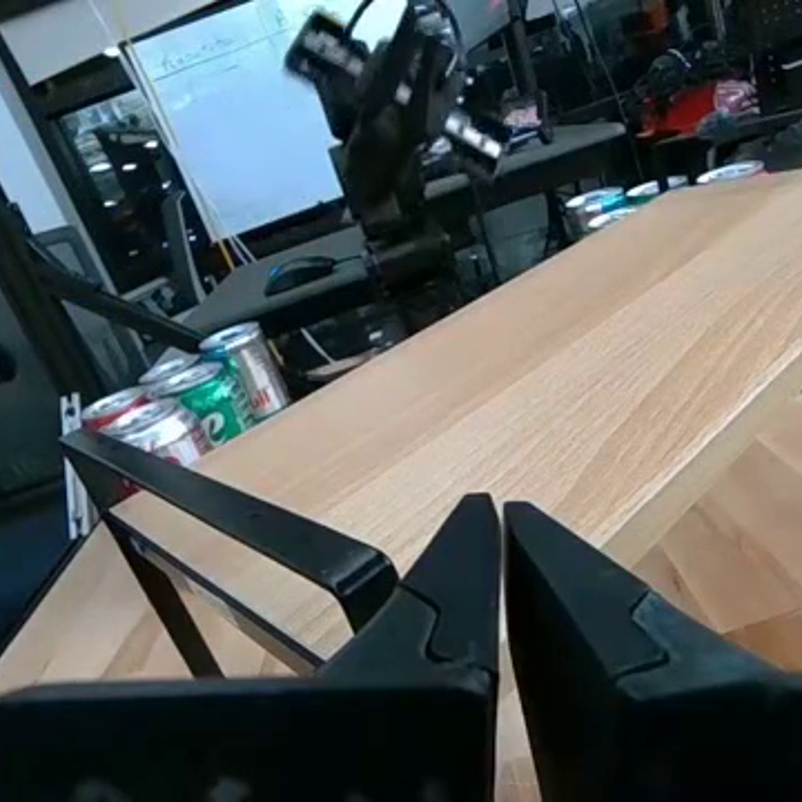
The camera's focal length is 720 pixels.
Q1. How far to go forward till I'm level with the silver can near (157, 426) in meters?
A1. 0.346 meters

Q2. side-to-side offset of the silver can near (157, 426) from fingertips
In meters, please.
A2. Left: 0.204 meters

